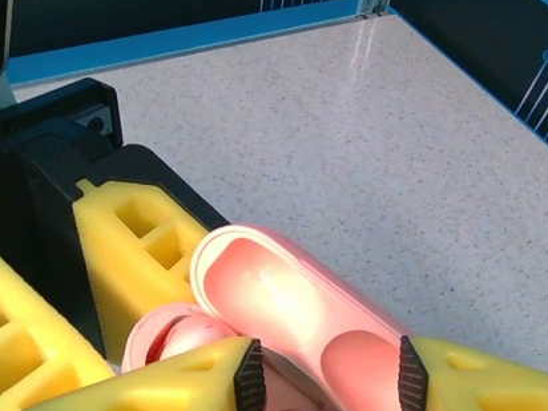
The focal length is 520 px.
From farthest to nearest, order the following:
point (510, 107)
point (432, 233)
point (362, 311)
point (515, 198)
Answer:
point (510, 107) > point (515, 198) > point (432, 233) > point (362, 311)

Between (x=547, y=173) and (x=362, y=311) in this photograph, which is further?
(x=547, y=173)

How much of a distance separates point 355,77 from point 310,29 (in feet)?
0.406

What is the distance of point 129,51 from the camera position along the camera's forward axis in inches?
27.08

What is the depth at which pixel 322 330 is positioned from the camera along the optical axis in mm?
102

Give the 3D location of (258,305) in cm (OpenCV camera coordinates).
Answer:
(-0.3, 2.0, 10.6)

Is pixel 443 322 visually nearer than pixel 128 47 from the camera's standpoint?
Yes

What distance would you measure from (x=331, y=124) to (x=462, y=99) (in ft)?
0.667

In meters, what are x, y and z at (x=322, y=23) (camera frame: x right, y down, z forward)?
(0.075, -0.283, 0.788)

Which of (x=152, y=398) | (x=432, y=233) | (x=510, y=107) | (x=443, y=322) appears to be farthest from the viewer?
(x=510, y=107)

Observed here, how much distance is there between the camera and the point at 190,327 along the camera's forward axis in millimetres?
105

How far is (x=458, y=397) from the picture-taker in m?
0.067

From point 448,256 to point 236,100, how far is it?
30.8 centimetres

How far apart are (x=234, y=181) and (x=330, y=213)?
0.345 ft

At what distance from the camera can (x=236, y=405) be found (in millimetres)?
78

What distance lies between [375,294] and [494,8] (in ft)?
1.483

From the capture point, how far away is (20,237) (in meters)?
0.137

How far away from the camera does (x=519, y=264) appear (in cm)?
51.8

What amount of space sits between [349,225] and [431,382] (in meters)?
0.460

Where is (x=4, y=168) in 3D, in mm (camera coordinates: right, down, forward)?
(-61, -9, 124)

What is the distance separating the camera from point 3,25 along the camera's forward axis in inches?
4.09

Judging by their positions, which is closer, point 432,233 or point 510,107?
point 432,233

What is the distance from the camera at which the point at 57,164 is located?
0.427ft
